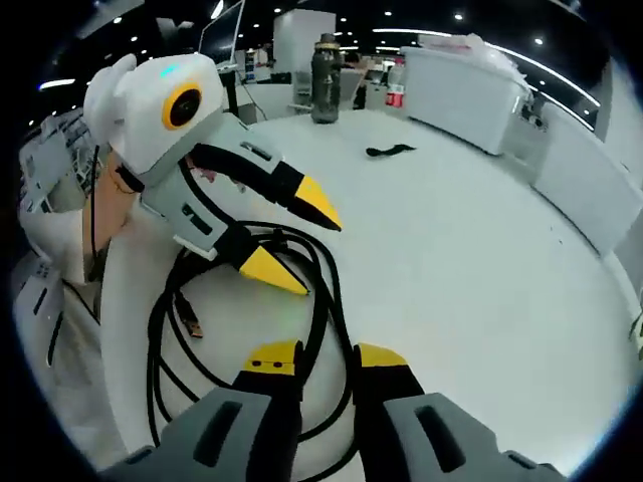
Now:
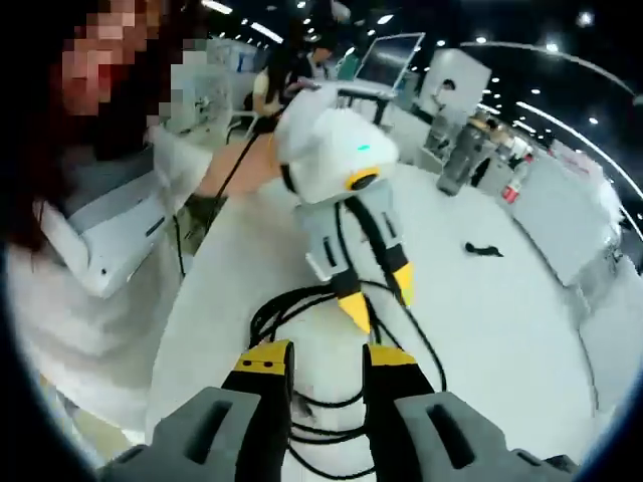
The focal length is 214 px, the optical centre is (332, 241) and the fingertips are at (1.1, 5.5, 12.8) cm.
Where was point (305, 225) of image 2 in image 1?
[159, 206]
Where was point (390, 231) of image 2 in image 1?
[261, 156]
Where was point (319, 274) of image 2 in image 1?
[199, 251]
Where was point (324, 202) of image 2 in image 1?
[159, 164]
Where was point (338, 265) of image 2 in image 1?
[214, 229]
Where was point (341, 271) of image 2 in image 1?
[221, 234]
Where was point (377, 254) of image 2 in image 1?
[263, 192]
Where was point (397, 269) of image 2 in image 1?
[296, 189]
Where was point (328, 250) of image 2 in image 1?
[194, 219]
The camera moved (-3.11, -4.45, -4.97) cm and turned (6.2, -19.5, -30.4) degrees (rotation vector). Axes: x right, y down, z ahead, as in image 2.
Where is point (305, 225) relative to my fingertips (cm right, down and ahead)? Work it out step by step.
In image 1: (159, 206)
Lens distortion: too large to triangulate
Depth by eye ≈ 18.1 cm
Right of the camera = (x − centre x) × depth ÷ focal length = (305 − 332) × 18.1 ÷ 214 = -2.3 cm
Down from the camera = (y − centre y) × depth ÷ focal length = (225 − 241) × 18.1 ÷ 214 = -1.4 cm
Offset = (right, down, depth) − fingertips = (-2.3, -1.4, 18.1) − (1.1, 5.5, 12.8) = (-3.4, -6.9, 5.3) cm
Is that point where the fingertips would close? no
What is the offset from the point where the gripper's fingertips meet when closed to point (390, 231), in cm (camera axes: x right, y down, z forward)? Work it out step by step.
In image 1: (261, 156)
Lens distortion: too large to triangulate
Depth by eye ≈ 19.7 cm
Right of the camera ≈ 5.5 cm
Down from the camera ≈ -0.9 cm
Offset = (right, down, depth) − fingertips = (5.5, -0.9, 19.7) − (1.1, 5.5, 12.8) = (4.4, -6.4, 6.9) cm
Is that point where the fingertips would close? no
